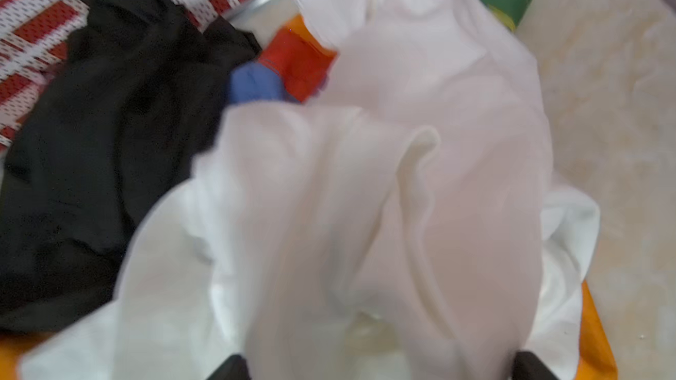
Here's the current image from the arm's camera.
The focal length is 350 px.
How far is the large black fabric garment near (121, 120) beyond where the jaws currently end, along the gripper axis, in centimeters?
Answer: I'd say 15.1 cm.
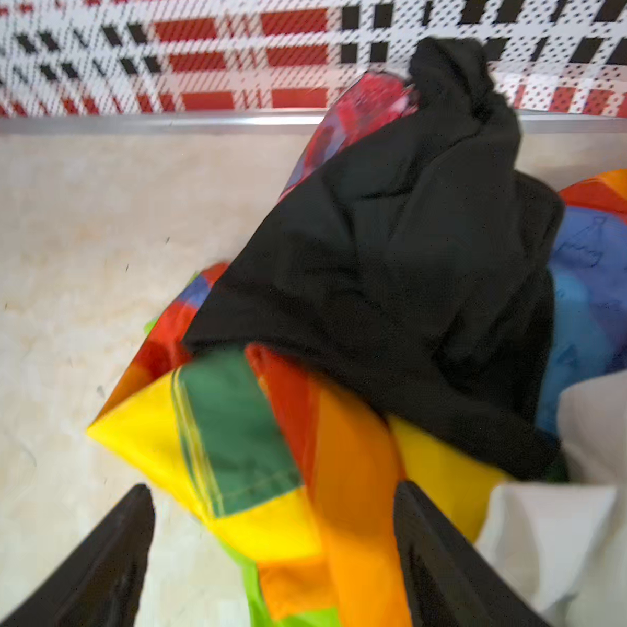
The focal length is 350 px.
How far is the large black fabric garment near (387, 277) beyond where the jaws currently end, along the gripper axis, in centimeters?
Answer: I'd say 11.4 cm.
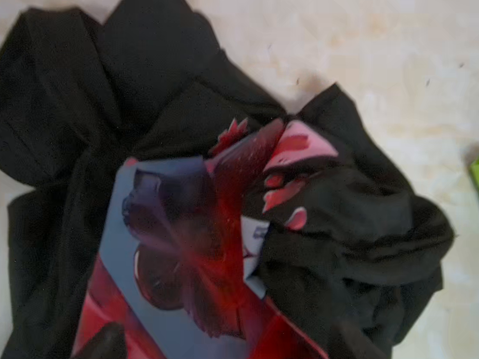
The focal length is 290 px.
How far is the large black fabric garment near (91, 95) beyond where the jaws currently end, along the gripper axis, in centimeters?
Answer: I'd say 10.4 cm.
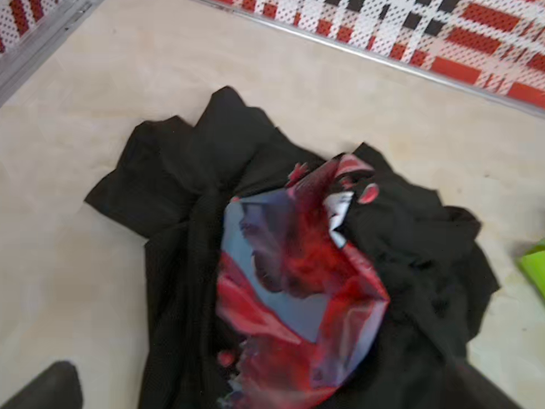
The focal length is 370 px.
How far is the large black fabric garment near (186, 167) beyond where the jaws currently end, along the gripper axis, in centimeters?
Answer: I'd say 19.9 cm.
